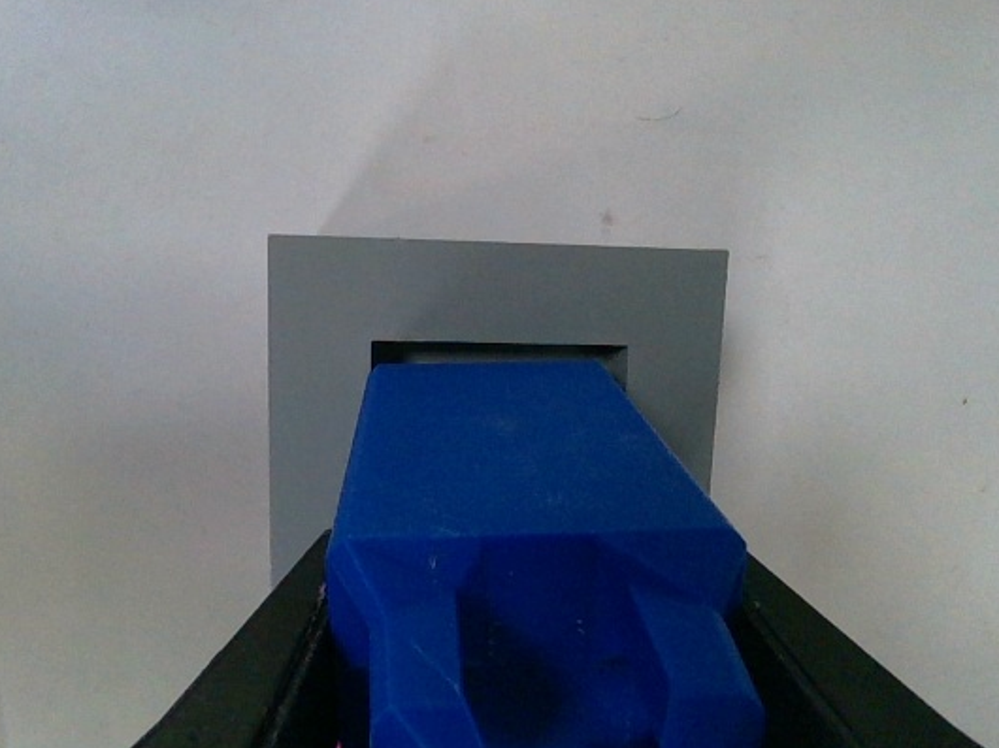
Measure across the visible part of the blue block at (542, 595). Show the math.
Physical size ≈ 4.2 cm
Endpoints: (328, 595), (737, 595)
Size in the image = 737 − 328 = 409 px
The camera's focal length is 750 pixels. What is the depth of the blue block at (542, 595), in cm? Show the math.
Distance from the camera = focal length × physical size / size in the image = 750 × 4.2 / 409 = 7.7 cm
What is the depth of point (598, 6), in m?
0.22
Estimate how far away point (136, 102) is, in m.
0.21
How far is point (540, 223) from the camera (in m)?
0.23
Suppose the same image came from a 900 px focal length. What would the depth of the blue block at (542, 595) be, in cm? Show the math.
Distance from the camera = focal length × physical size / size in the image = 900 × 4.2 / 409 = 9.2 cm
